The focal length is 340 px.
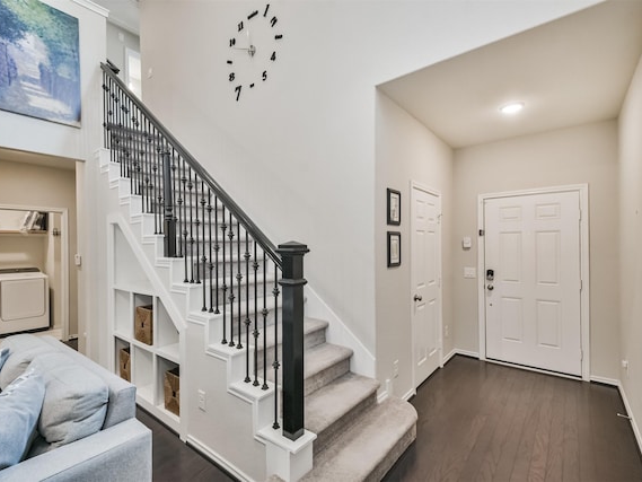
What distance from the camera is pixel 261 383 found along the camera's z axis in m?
2.19

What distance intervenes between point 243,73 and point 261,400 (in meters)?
3.40

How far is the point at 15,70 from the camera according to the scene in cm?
332

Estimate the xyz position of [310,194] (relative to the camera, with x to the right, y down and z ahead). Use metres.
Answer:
(-0.10, -0.44, 3.16)

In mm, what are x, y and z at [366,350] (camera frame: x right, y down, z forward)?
(370, 907, 2804)

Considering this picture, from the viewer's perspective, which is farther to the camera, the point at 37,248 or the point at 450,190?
the point at 37,248

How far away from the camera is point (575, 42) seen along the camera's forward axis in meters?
2.20

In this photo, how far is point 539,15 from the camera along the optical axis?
2.06m

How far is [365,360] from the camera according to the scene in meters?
2.80

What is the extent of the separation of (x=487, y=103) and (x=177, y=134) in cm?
391

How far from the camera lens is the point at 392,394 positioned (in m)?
2.94

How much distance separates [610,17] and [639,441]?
288 cm

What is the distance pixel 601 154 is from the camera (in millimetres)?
3565

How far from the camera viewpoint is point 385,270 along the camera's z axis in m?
2.89

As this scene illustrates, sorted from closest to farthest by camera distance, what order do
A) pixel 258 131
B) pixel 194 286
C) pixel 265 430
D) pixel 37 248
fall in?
pixel 265 430 < pixel 194 286 < pixel 258 131 < pixel 37 248

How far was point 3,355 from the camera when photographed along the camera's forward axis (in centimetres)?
183

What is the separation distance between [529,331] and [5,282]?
7401 millimetres

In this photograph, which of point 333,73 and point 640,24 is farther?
point 333,73

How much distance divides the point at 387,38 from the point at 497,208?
2489 mm

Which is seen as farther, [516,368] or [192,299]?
[516,368]

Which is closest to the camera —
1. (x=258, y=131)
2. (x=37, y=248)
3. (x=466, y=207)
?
(x=258, y=131)

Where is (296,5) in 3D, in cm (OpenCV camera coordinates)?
(-24, -227, 322)

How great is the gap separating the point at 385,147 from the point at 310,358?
1.85 meters
